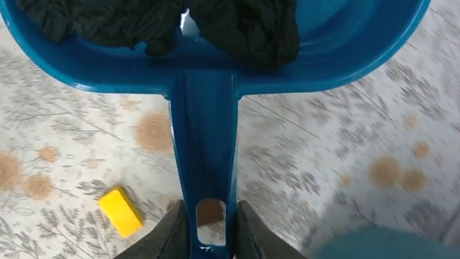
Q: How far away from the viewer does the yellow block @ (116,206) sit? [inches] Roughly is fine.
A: About 15 inches.
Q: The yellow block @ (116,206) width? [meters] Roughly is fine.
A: About 0.03 meters.
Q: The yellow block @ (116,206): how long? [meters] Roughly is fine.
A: About 0.05 meters.
